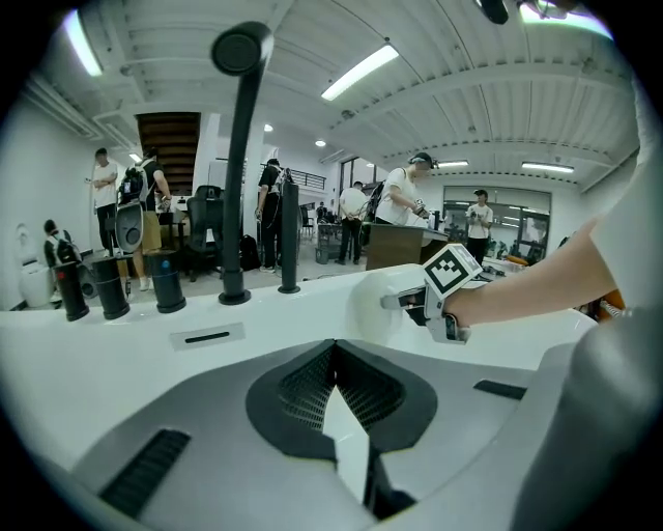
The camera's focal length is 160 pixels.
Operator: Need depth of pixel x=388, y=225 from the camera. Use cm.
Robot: 113.7 centimetres
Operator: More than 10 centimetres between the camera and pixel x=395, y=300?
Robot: yes
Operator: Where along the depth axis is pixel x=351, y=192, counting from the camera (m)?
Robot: 2.626 metres
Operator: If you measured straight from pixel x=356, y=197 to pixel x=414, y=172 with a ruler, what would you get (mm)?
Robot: 1379 millimetres
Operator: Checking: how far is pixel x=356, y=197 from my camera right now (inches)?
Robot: 103.4 inches
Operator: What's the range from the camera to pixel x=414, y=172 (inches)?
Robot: 52.4 inches
